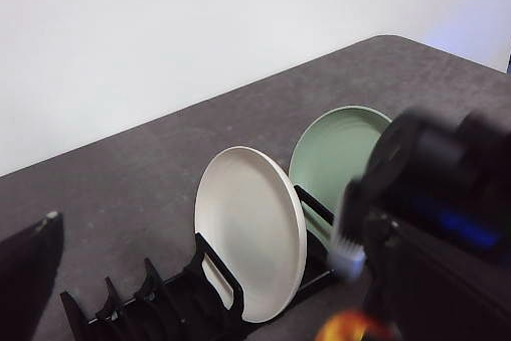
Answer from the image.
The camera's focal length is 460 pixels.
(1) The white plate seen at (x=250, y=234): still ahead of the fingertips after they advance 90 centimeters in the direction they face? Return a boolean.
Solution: False
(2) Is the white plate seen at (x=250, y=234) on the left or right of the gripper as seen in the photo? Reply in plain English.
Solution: Easy: right.
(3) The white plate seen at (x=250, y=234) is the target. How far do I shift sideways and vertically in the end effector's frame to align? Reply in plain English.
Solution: Move the gripper 4.3 centimeters right and 23.8 centimeters down.
